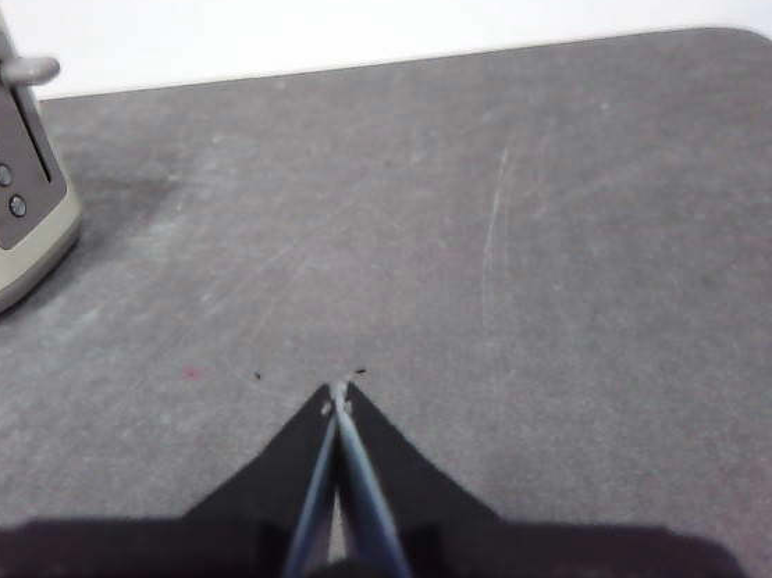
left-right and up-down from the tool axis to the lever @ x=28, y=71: left: 178 mm, up: 52 mm
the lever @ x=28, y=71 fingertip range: 332 mm
